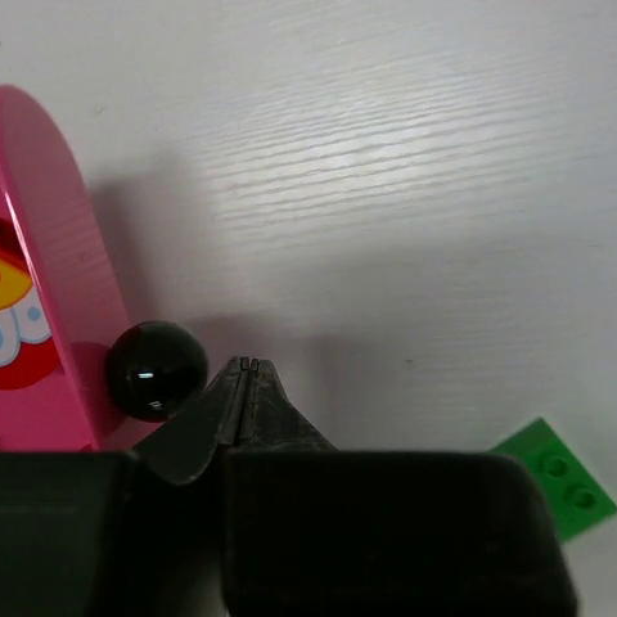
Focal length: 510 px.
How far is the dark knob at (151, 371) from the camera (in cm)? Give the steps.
Actual span ~ 3.0 cm
Endpoints: (114, 403), (192, 336)
Span in pixels = sqrt((192 - 114)**2 + (403 - 336)**2) = 103 px
Distance from the camera = focal length * actual span / span in pixels = 510 * 3.0 / 103 = 14.9 cm
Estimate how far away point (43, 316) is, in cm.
13.8
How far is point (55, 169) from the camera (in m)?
0.148
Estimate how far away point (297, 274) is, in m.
0.213
